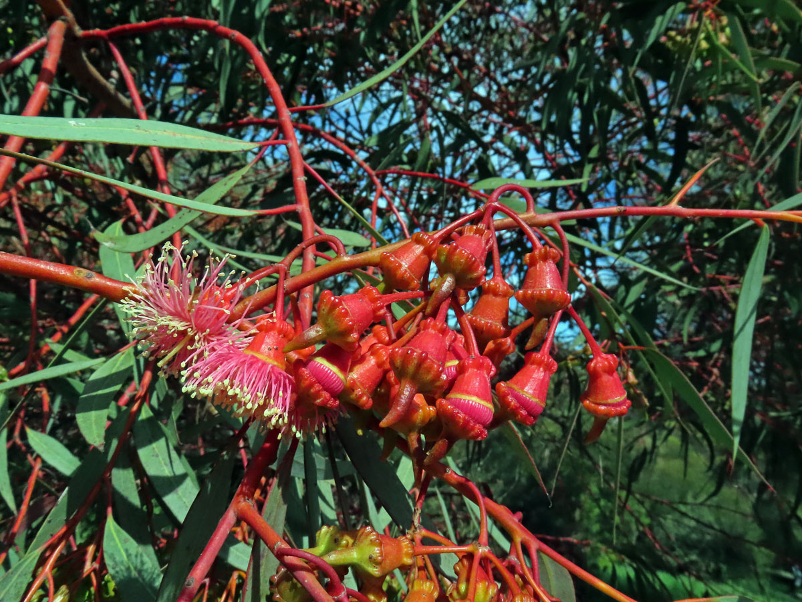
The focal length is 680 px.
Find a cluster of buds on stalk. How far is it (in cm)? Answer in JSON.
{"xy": [376, 346], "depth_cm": 17.6}
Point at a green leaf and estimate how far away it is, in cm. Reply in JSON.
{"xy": [745, 334], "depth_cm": 22.2}
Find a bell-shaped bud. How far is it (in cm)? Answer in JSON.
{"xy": [418, 366], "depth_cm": 15.9}
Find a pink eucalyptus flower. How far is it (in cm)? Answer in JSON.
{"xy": [182, 310], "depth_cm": 18.4}
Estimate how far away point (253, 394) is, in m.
0.179
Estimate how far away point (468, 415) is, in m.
0.163
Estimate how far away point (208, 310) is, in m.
0.183
